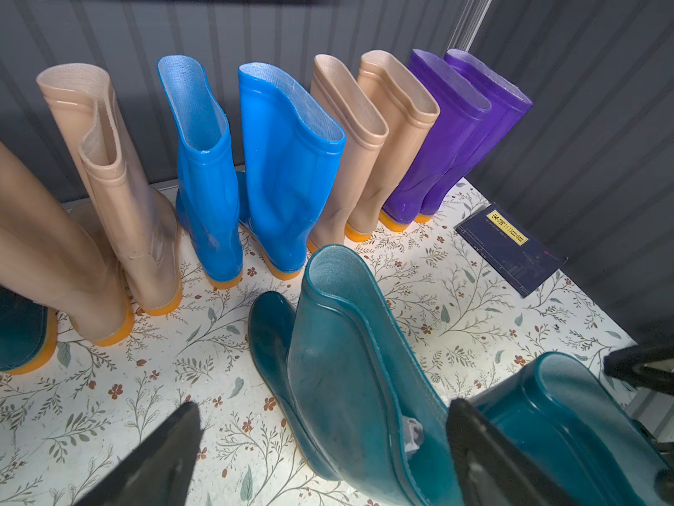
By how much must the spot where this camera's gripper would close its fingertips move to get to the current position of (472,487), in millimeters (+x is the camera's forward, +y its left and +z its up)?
(-12, -43, -12)

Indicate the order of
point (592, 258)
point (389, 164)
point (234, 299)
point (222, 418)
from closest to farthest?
point (222, 418)
point (389, 164)
point (234, 299)
point (592, 258)

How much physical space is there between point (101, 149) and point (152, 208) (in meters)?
0.10

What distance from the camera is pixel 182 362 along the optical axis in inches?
15.06

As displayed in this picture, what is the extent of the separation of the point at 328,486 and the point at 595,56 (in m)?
0.80

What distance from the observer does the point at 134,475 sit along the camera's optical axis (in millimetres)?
62

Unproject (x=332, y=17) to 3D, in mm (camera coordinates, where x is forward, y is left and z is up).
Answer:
(530, 9, 414)

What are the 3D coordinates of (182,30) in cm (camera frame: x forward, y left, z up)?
(42.4, 24.1, 32.2)

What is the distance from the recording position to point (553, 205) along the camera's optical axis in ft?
2.21

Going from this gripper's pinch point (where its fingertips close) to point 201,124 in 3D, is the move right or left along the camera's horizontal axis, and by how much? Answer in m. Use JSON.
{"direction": "left", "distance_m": 0.122}

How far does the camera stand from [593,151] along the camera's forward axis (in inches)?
23.09

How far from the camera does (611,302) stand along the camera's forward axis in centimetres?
63.0

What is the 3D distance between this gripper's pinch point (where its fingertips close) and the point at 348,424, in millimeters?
126

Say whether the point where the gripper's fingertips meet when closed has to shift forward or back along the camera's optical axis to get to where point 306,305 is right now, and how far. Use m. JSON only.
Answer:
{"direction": "forward", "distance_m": 0.099}

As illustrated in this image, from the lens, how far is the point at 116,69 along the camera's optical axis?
1.353ft

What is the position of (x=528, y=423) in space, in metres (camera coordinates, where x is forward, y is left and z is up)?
(0.191, -0.124, -0.103)

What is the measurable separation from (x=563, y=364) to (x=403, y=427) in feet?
0.35

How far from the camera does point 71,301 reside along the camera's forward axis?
27.7 cm

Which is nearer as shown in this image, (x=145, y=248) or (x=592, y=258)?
(x=145, y=248)

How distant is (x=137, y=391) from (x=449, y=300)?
50.8 centimetres

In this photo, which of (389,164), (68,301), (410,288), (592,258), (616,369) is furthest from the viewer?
(592,258)

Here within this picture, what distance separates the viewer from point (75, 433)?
1.037ft

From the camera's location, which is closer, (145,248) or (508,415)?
(508,415)

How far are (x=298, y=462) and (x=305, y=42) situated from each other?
25.49 inches

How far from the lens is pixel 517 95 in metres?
0.43

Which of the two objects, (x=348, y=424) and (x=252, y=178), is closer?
(x=348, y=424)

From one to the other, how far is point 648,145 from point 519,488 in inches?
28.13
